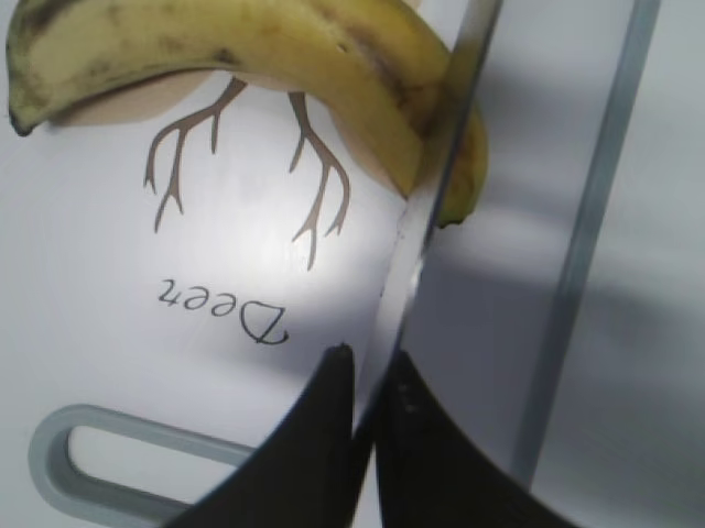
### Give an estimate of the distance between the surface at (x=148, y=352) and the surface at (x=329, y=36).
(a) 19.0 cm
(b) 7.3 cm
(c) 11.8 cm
c

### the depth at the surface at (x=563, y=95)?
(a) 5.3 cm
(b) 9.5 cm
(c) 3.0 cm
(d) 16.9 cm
d

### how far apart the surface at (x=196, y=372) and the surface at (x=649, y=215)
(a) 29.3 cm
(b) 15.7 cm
b

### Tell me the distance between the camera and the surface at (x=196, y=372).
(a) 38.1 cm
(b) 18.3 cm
b

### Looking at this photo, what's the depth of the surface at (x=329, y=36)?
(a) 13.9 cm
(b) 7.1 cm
a

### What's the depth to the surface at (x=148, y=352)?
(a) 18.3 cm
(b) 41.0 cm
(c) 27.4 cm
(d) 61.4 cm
a

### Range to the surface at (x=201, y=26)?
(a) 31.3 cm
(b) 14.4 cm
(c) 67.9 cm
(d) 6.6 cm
b

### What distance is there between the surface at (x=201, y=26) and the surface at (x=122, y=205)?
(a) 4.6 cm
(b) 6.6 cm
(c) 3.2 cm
b

